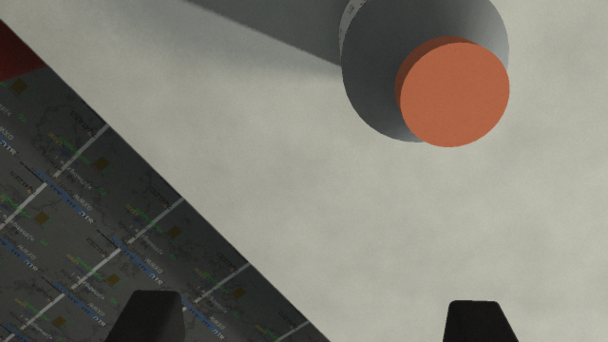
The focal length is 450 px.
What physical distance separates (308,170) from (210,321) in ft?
3.971

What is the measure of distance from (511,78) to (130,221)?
3.844 feet

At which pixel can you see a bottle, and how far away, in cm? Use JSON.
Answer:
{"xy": [434, 76], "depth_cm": 12.5}

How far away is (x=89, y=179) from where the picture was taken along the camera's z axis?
1.209 meters

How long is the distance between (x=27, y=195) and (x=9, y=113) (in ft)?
0.762

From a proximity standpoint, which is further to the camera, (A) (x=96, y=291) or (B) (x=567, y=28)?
(A) (x=96, y=291)

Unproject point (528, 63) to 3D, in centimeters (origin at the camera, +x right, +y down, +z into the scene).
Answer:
(13.3, -6.4, 26.8)

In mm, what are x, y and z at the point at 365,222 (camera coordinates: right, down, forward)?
(43, 36, 319)

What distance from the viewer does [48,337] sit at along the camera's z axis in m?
1.453

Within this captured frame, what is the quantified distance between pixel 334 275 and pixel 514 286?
0.433ft

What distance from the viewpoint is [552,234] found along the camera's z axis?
31.4 centimetres

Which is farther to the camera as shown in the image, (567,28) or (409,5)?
(567,28)

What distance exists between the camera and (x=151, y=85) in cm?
28.7

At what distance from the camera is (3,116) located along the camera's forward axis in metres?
1.150

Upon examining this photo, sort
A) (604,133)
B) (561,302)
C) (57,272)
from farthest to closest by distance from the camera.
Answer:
(57,272), (561,302), (604,133)

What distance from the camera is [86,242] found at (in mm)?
1293

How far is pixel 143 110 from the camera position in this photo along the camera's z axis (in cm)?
29.4

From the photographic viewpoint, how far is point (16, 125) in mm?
1158
